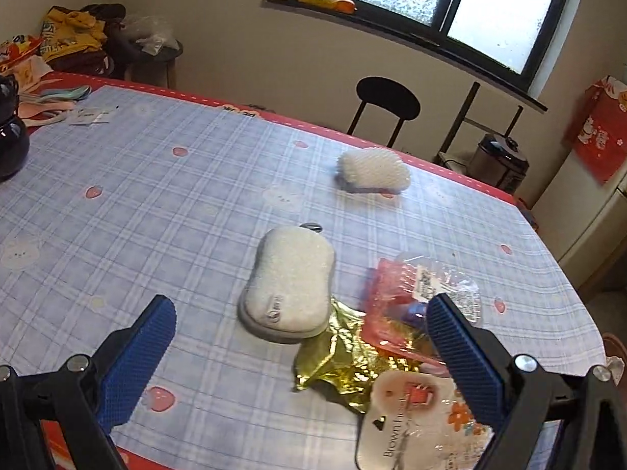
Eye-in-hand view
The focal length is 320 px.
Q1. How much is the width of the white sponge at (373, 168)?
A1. roughly 0.073 m

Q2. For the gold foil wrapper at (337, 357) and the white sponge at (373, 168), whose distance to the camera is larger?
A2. The white sponge is the more distant one.

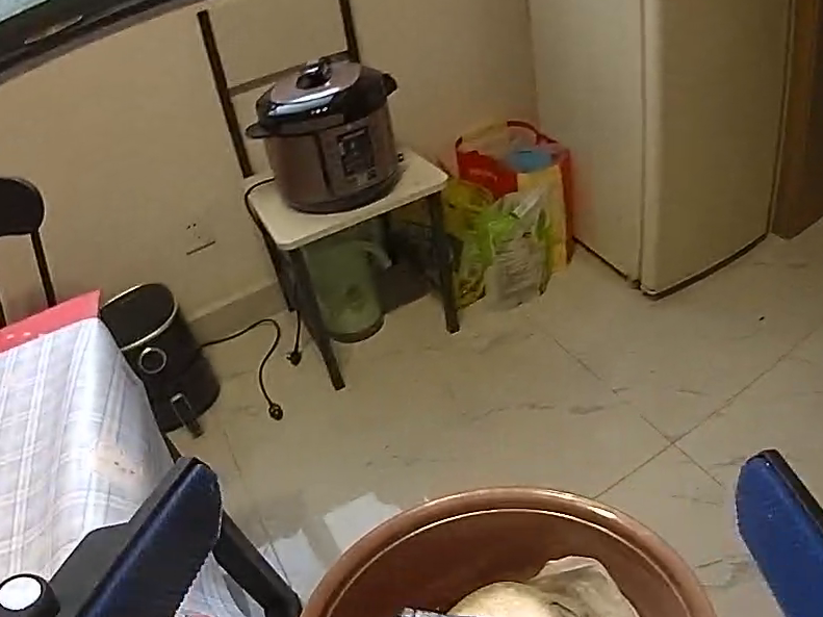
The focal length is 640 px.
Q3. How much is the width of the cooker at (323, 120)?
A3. roughly 0.269 m

